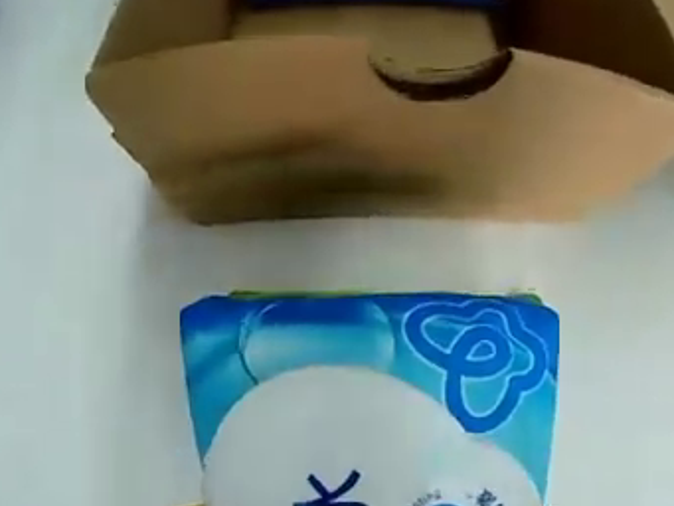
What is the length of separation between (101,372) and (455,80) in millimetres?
159

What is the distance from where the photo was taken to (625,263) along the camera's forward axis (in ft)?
0.524

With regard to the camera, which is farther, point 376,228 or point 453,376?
point 376,228

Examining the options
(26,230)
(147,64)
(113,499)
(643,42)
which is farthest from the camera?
(26,230)

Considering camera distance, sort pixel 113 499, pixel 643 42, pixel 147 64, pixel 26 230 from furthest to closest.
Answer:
pixel 26 230, pixel 113 499, pixel 643 42, pixel 147 64

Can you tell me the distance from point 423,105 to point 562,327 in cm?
11.2

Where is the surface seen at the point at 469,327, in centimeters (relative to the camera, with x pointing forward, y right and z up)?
(9.5, 3.2, -1.7)

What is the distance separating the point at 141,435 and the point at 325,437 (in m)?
0.110

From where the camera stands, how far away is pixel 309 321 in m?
0.094

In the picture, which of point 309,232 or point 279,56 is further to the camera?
point 309,232

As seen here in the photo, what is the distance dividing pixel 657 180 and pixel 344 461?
0.218 meters

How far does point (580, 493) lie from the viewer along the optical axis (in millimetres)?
129

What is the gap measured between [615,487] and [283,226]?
0.594ft

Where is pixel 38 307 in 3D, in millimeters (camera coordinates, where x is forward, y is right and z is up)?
(152, -135, -17)

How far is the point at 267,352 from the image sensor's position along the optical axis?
92 millimetres

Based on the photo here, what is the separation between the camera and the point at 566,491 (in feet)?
0.426

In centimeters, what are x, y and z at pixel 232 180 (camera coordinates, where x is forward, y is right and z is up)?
(13.1, -3.4, 2.4)

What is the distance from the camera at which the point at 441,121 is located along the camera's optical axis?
0.099m

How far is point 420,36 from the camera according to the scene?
0.191 meters

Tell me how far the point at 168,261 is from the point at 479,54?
0.176 meters

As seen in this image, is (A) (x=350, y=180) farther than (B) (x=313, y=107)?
Yes

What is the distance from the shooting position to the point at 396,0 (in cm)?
19.5

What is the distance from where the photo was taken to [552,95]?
0.082m
